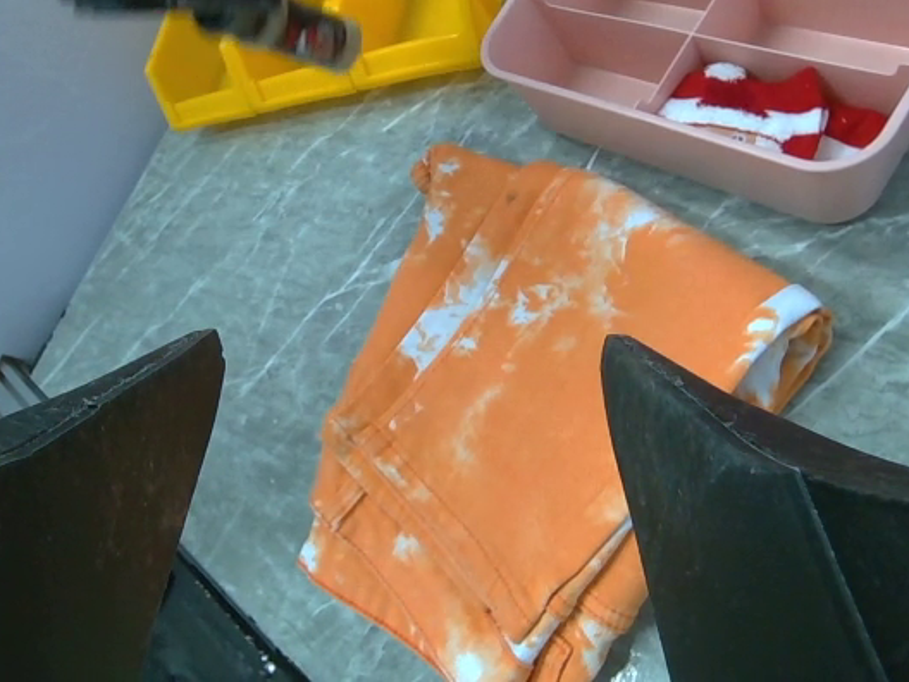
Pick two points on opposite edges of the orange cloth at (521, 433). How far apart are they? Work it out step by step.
Physical span ≈ 28.0 cm
Edges: (405, 640), (650, 205)
Span in the image = √((650 − 405)² + (640 − 205)²) = 499 px
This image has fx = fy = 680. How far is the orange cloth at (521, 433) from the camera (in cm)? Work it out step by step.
Distance from the camera = focal length × physical span ÷ span in the image = 680 × 28.0 ÷ 499 = 38.2 cm
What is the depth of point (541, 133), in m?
0.484
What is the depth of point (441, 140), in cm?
53.2
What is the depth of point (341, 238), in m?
0.550
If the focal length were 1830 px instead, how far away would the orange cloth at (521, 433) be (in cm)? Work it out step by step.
Distance from the camera = focal length × physical span ÷ span in the image = 1830 × 28.0 ÷ 499 = 102.7 cm
